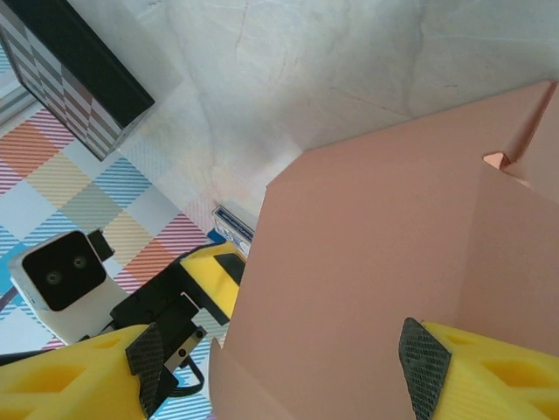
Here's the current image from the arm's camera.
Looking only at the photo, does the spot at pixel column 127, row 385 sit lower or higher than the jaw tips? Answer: lower
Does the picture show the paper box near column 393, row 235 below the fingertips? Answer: no
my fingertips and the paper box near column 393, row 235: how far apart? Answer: 5.7 centimeters
